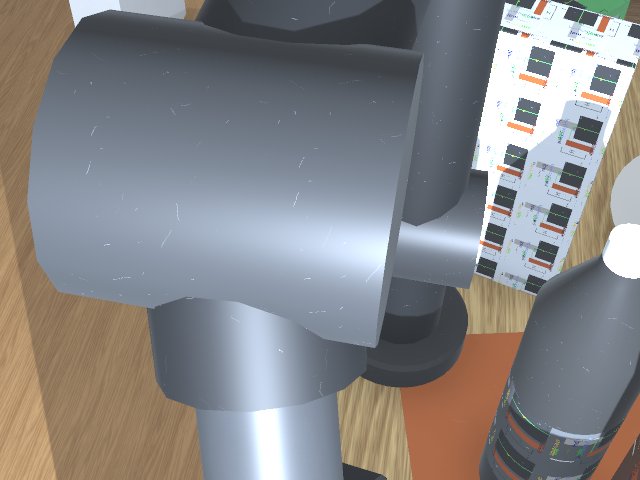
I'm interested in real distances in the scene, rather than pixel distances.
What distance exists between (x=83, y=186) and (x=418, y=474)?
557 mm

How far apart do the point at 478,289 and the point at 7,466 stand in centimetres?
100.3

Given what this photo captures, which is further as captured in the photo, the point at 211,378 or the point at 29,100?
the point at 29,100

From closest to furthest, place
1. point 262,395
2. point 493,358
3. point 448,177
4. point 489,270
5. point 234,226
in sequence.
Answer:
point 234,226 → point 262,395 → point 448,177 → point 493,358 → point 489,270

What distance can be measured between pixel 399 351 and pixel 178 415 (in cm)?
87.6

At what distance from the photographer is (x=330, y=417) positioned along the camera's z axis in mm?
302

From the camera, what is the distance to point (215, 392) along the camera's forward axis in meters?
0.274

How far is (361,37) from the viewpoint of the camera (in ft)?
0.917

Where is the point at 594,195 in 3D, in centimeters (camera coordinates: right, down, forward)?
(31.4, -5.1, 96.6)

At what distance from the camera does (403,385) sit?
2.584ft

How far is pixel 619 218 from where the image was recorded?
920 mm

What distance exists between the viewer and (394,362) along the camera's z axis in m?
0.772

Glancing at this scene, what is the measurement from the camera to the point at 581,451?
61.2cm

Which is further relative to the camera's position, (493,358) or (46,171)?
(493,358)

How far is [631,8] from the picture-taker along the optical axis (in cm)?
207.7

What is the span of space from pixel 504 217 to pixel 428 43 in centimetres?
30.0

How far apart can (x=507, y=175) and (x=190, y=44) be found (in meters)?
0.553

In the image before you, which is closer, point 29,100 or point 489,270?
point 489,270

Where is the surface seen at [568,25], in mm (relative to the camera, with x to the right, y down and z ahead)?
(199, -172, 678)

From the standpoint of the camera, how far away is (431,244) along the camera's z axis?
2.182ft

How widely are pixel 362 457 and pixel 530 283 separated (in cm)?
25.6

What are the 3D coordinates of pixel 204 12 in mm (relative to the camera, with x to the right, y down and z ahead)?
(-40, -79, 293)

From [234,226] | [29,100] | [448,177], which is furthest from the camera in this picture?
[29,100]
